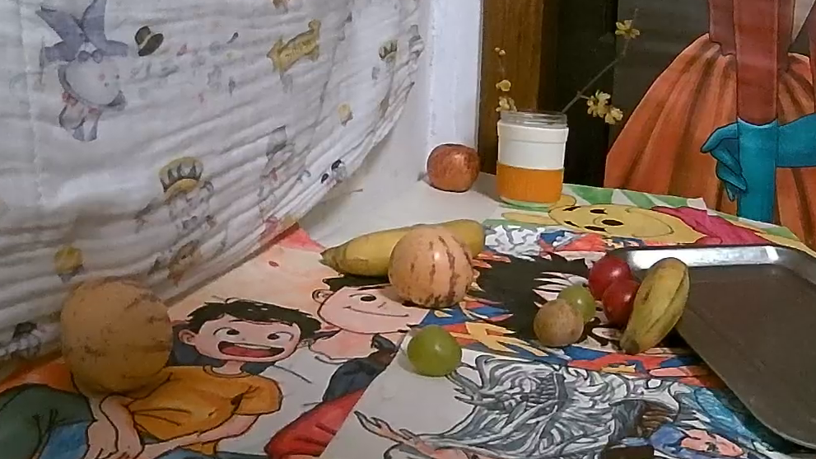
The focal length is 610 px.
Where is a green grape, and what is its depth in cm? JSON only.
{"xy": [434, 352], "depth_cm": 29.6}
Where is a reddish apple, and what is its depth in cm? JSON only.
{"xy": [452, 166], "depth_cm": 72.3}
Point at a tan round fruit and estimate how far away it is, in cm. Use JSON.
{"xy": [114, 321], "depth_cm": 23.5}
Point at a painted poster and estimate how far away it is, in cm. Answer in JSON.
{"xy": [776, 80], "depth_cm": 80.9}
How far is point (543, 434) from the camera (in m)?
0.252
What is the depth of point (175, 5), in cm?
25.6
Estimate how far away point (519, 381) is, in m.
0.297
